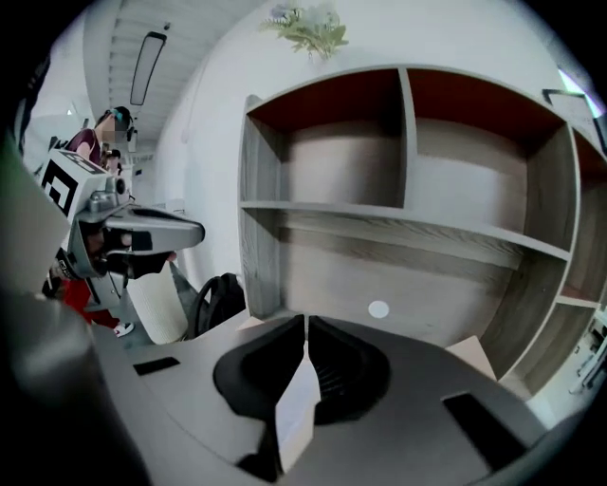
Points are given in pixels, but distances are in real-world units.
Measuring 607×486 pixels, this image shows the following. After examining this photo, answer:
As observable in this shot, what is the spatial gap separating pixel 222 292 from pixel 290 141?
21.90 inches

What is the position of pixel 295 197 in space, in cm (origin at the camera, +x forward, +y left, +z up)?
(37.1, 2.5, 12.1)

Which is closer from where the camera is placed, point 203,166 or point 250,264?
point 250,264

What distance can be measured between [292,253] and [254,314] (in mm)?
211

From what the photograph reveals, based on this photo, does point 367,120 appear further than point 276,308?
No

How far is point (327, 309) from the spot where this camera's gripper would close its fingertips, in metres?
0.320

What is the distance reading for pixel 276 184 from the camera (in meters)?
0.375

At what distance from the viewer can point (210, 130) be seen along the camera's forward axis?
61.2 cm

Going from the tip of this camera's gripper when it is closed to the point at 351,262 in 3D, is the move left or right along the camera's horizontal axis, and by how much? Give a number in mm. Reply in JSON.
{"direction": "right", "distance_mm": 115}

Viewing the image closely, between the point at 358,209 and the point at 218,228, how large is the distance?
0.691 metres

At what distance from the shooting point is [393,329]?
297 mm

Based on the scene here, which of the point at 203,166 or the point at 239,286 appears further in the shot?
the point at 203,166

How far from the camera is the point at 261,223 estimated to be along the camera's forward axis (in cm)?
35.5

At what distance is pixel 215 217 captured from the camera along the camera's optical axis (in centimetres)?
65.4

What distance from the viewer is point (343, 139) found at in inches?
10.93

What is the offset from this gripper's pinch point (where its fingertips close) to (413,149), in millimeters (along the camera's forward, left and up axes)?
(24, -138, 166)

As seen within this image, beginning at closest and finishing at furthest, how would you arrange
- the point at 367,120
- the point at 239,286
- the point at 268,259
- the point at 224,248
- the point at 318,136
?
the point at 367,120 < the point at 318,136 < the point at 268,259 < the point at 239,286 < the point at 224,248

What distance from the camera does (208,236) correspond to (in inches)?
28.98

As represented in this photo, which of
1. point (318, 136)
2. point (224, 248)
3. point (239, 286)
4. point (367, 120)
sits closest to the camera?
point (367, 120)

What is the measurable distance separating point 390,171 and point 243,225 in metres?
0.336

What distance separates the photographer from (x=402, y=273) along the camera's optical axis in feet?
0.878

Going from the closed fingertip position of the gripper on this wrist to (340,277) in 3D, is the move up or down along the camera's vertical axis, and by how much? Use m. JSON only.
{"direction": "down", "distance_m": 0.033}

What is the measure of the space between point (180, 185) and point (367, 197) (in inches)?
56.11

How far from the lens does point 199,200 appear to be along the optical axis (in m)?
0.749

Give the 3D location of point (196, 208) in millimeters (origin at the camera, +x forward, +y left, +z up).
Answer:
(785, 700, 226)

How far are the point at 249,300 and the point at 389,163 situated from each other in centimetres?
46.5

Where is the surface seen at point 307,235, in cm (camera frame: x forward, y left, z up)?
(36.6, -0.7, 1.9)
